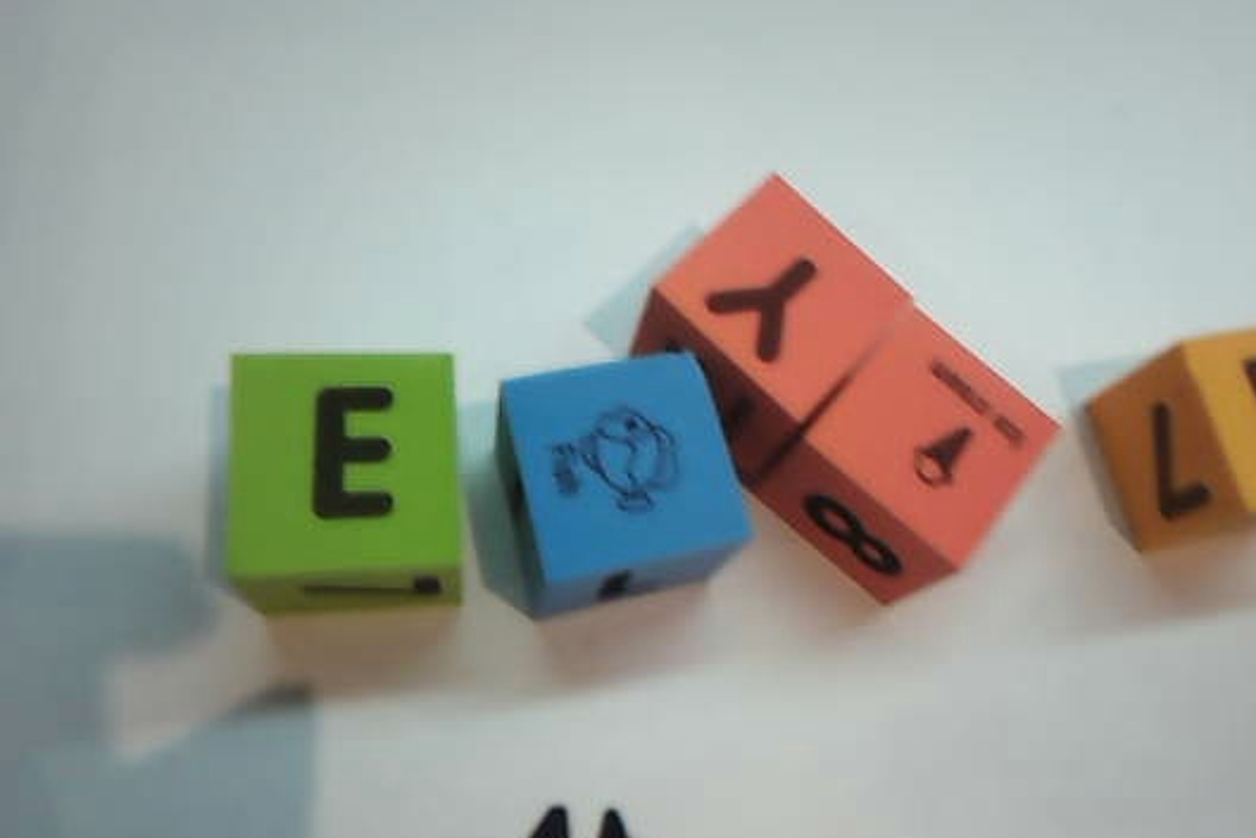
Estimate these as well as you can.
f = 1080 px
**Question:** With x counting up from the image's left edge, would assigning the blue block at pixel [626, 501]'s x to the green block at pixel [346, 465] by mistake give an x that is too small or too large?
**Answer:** too large

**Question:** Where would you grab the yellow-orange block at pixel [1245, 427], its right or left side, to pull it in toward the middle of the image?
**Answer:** left

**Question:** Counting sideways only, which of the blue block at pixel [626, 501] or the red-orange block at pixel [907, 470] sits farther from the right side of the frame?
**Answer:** the blue block

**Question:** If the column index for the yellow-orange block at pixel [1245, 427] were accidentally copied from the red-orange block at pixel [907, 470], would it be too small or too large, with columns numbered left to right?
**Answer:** too small

